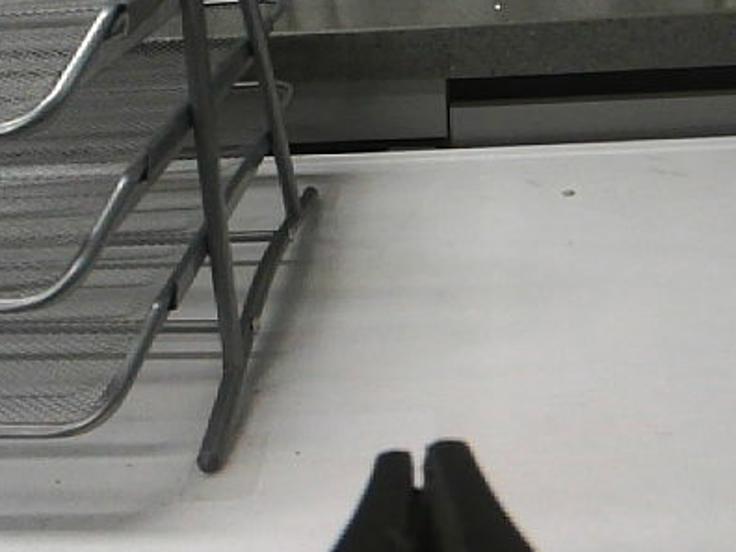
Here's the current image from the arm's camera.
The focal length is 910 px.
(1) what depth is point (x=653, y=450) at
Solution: 38.1 centimeters or so.
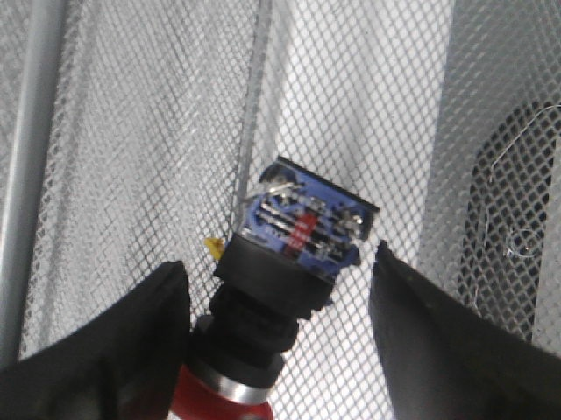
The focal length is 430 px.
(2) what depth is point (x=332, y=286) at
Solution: 12.5 centimeters or so.
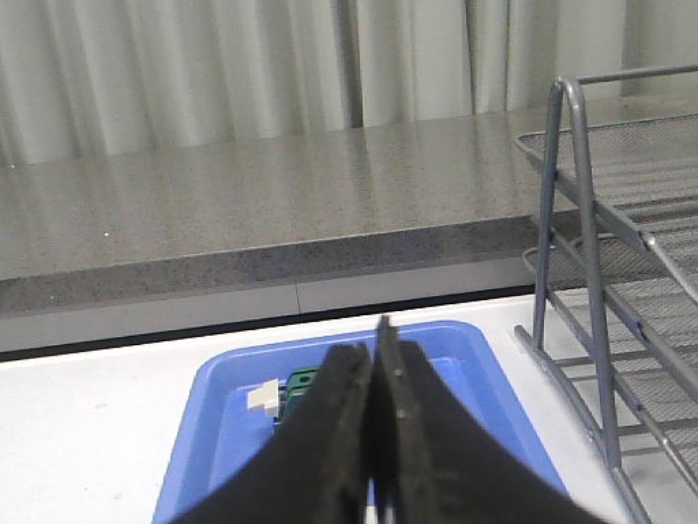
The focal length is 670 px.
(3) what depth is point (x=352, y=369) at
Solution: 10.9 centimeters or so.
